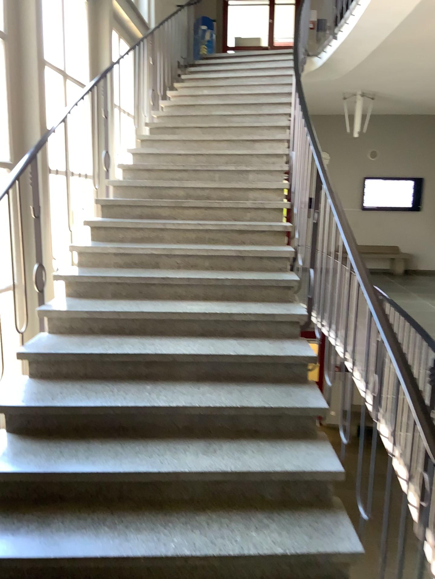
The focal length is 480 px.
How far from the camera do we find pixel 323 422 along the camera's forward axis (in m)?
2.34

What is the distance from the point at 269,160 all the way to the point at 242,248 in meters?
1.45

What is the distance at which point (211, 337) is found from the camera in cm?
281

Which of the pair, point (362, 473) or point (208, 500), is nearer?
point (362, 473)

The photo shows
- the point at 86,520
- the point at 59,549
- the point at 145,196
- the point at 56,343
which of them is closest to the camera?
the point at 59,549

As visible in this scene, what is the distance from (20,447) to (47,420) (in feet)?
0.57

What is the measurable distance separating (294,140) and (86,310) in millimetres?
2016

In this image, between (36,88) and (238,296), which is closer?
(238,296)

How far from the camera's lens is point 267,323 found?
2.94 meters

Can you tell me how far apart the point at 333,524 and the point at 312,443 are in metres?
0.40

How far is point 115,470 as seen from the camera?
206 centimetres

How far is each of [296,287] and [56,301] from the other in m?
1.57

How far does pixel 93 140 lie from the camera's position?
3.86 m

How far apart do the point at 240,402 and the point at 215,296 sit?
3.17 ft

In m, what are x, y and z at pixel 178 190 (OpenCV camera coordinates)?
(-0.34, -0.83, 4.32)

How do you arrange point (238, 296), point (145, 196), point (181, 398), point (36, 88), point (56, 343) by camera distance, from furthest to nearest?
point (145, 196)
point (36, 88)
point (238, 296)
point (56, 343)
point (181, 398)

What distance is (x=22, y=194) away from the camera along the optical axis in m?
3.42

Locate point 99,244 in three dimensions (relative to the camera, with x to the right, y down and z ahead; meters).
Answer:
(-0.88, -0.29, 3.63)

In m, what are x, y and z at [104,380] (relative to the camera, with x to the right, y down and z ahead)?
(-0.59, 0.51, 2.55)

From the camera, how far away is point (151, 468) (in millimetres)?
2076

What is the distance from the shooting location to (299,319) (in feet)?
9.80

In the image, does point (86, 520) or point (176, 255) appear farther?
point (176, 255)

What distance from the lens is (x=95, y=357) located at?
102 inches
